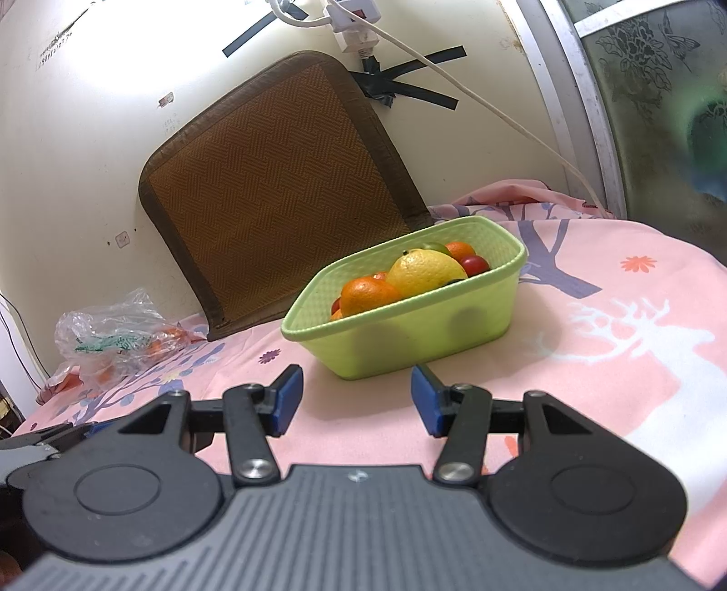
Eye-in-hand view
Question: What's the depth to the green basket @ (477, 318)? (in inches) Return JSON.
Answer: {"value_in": 7.8}

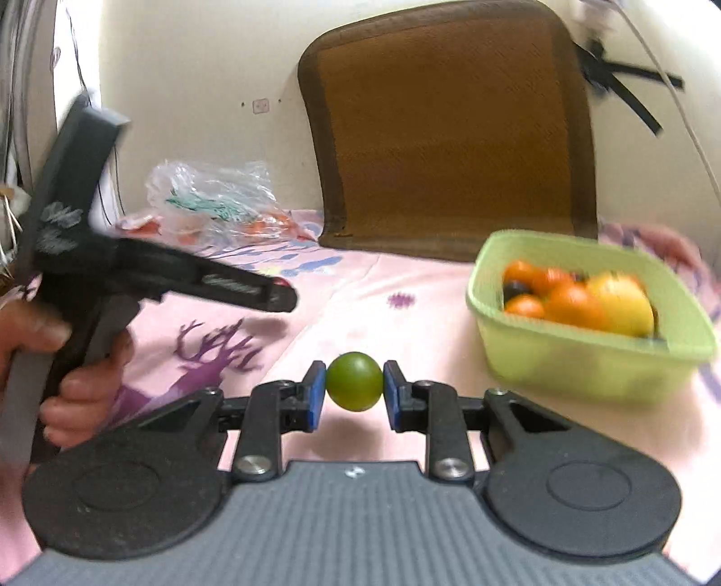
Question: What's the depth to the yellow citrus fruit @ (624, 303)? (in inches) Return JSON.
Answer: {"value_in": 6.1}

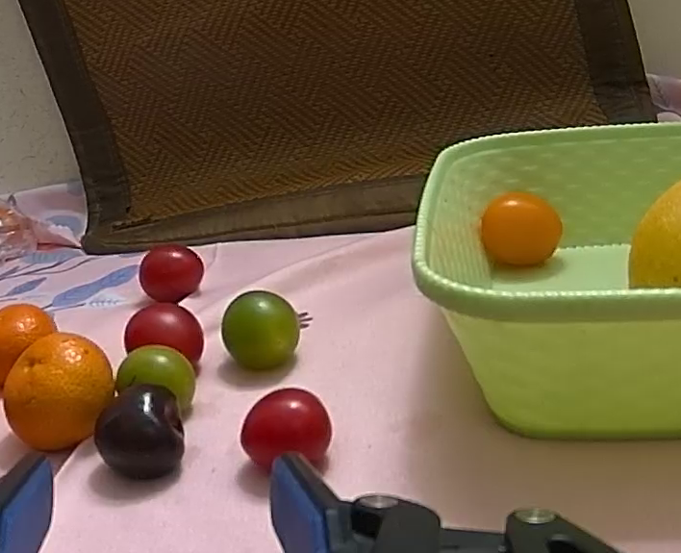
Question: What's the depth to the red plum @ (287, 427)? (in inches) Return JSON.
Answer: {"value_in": 7.9}

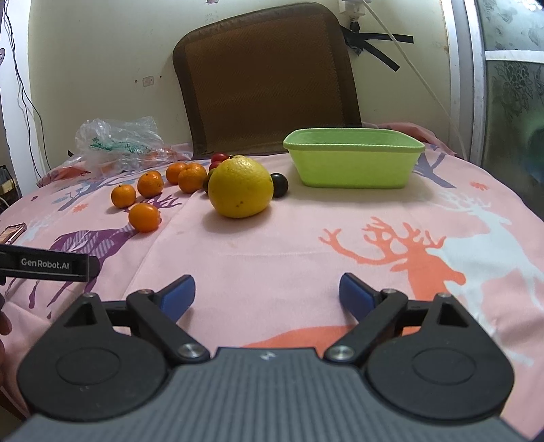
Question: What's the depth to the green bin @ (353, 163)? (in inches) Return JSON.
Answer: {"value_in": 10.3}

